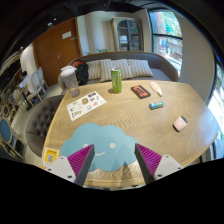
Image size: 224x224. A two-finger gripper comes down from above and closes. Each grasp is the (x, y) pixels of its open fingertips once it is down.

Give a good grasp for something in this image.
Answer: [[154, 112], [155, 101]]

